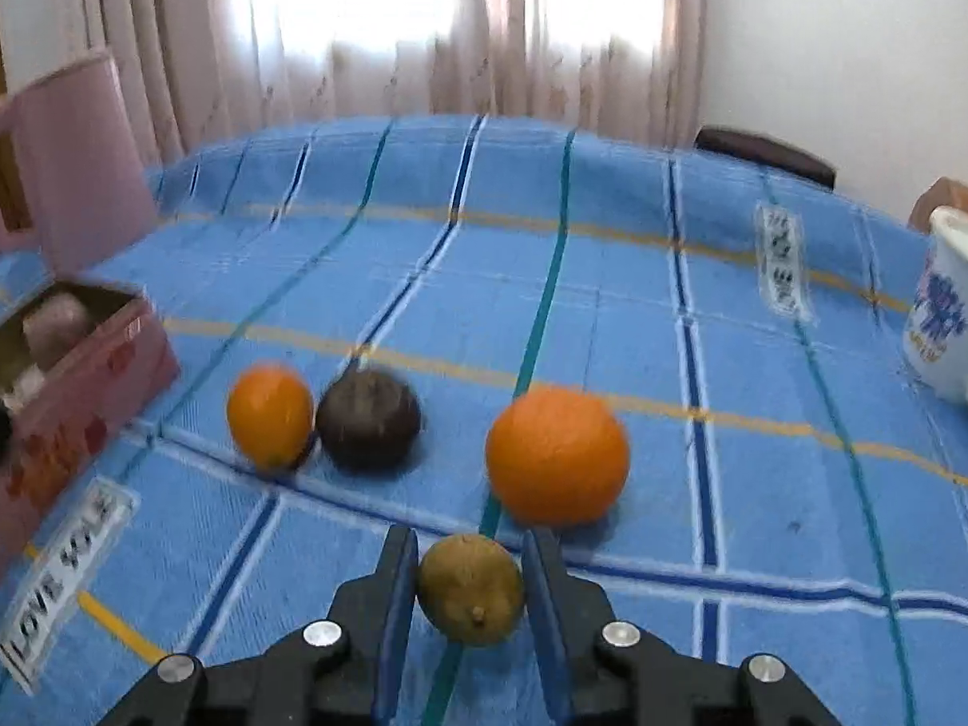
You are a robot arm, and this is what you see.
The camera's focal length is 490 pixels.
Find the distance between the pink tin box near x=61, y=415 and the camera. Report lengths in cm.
approximately 16.3 centimeters

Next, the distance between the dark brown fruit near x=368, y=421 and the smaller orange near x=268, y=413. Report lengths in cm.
approximately 3.7 centimeters

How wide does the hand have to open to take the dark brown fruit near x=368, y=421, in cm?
approximately 3.9 centimeters

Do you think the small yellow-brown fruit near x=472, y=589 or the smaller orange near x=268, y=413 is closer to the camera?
the small yellow-brown fruit

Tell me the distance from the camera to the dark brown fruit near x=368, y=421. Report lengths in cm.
approximately 16.8 centimeters

